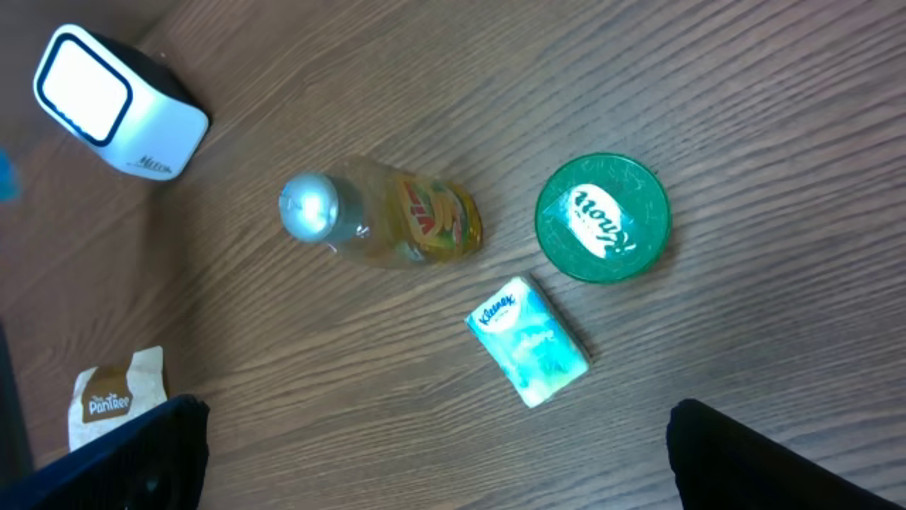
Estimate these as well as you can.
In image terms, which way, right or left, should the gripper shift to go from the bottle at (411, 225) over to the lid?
right
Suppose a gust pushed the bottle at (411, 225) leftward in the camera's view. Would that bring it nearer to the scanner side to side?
yes
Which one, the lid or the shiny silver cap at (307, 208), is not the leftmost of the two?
the lid
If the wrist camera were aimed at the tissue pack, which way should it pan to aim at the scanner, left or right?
left
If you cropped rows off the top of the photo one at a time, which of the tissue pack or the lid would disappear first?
the lid
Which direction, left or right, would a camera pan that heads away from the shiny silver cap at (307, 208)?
right
